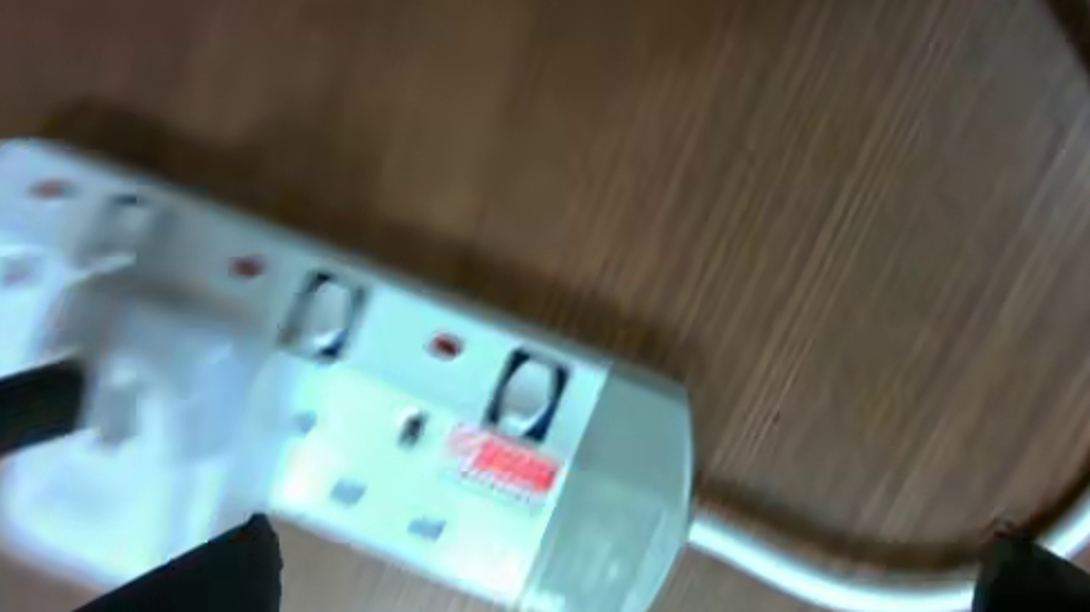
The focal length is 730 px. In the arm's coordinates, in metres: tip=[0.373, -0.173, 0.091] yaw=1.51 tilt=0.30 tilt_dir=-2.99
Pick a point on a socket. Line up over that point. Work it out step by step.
Socket: at (369, 403)
Going straight down, the gripper lands at: (653, 391)
Offset right in the picture: about -0.071 m
Offset up in the picture: about -0.003 m
Picture right, in the arm's axes = (cos(yaw), sin(yaw)) = (cos(1.51), sin(1.51)) = (0.061, 0.998)
Picture up, in the arm's axes = (-sin(yaw), cos(yaw)) = (-0.998, 0.061)
Move = offset right * picture right + offset up * picture up = -0.071 * (0.061, 0.998) + (-0.003) * (-0.998, 0.061) = (-0.001, -0.071) m
Goal = tip + move = (0.373, -0.173) + (-0.001, -0.071) = (0.372, -0.244) m
Length of the move = sqrt((-0.001)^2 + (-0.071)^2) = 0.071 m
Already lined up (within 0.02 m)? 0.071 >= 0.02, so no
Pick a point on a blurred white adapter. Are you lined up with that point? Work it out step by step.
Blurred white adapter: at (110, 499)
Going straight down, the gripper lands at: (653, 391)
Offset right in the picture: about -0.114 m
Offset up in the picture: about -0.016 m
Picture right, in the arm's axes = (cos(yaw), sin(yaw)) = (cos(1.51), sin(1.51)) = (0.061, 0.998)
Picture up, in the arm's axes = (-sin(yaw), cos(yaw)) = (-0.998, 0.061)
Move = offset right * picture right + offset up * picture up = -0.114 * (0.061, 0.998) + (-0.016) * (-0.998, 0.061) = (0.009, -0.115) m
Goal = tip + move = (0.373, -0.173) + (0.009, -0.115) = (0.382, -0.288) m
Length of the move = sqrt(0.009^2 + (-0.115)^2) = 0.115 m
Lined up (within 0.02 m)? 0.115 >= 0.02, so no
